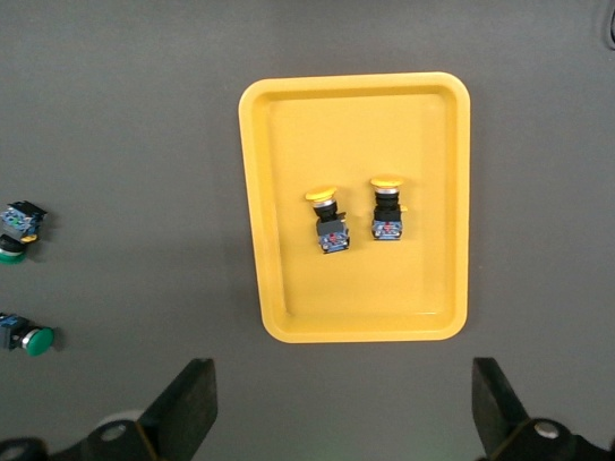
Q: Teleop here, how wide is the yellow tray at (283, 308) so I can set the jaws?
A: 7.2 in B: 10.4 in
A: B: 10.4 in
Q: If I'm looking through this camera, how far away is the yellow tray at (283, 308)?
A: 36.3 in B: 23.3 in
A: B: 23.3 in
